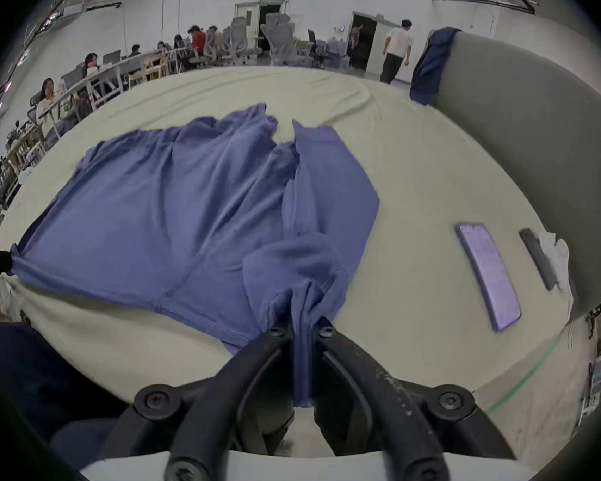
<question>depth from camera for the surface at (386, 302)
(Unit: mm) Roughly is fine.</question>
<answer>166 mm</answer>
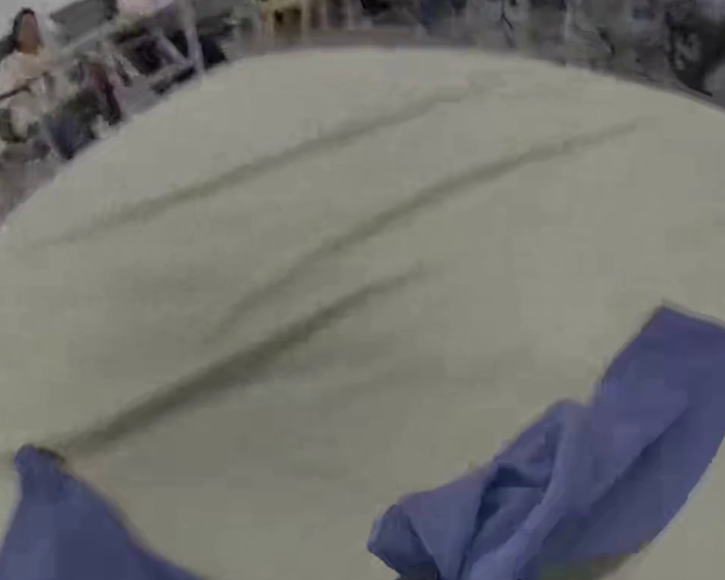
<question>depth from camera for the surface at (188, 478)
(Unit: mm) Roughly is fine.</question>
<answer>267 mm</answer>
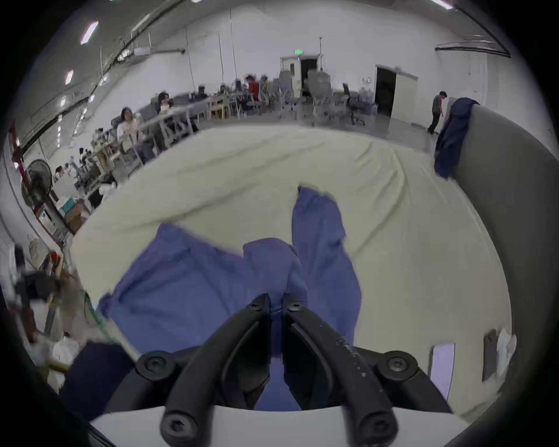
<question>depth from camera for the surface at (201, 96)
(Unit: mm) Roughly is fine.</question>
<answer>3672 mm</answer>
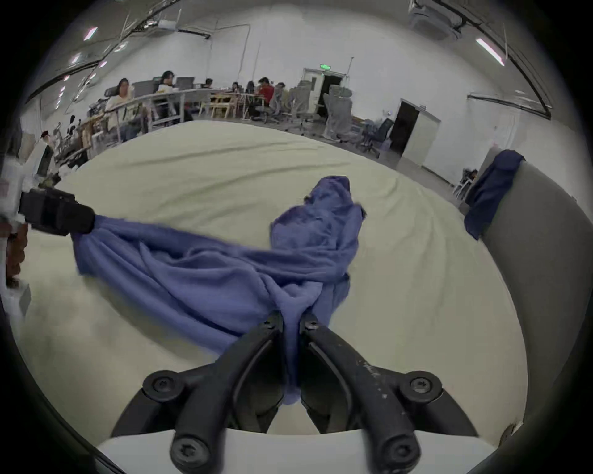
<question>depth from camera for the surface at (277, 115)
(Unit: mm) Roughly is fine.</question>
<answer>3871 mm</answer>
